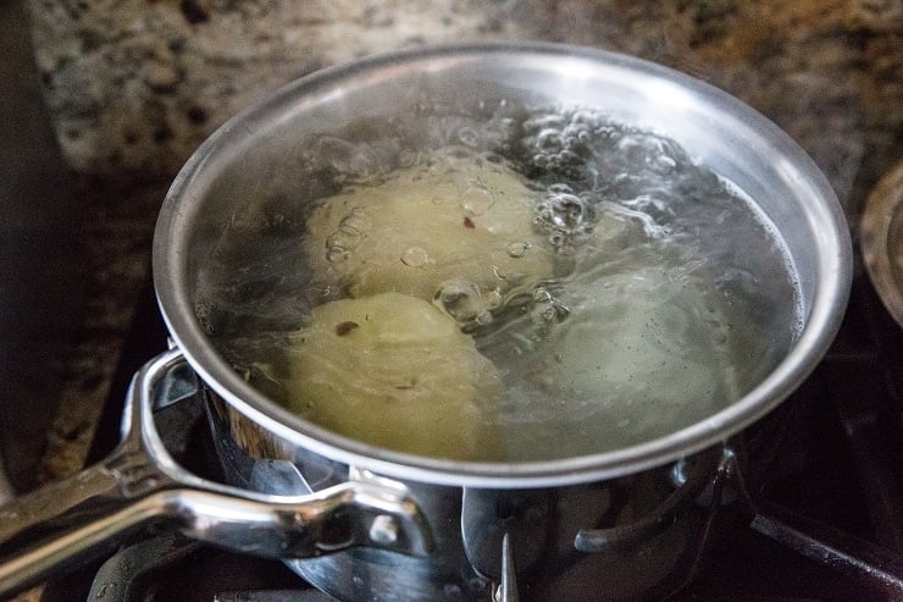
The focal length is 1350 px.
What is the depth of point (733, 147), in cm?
45.2
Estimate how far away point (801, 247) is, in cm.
41.9
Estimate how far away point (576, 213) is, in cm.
46.2
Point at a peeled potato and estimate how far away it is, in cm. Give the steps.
Position in the image: (431, 232)
Opposite edges: (304, 244), (543, 235)
Size in the image = √((543 − 304)² + (244 − 235)²) = 239 px
Physical size ≈ 8.0 cm
Depth = focal length × physical size / size in the image = 1350 × 8.0 / 239 = 45.2 cm
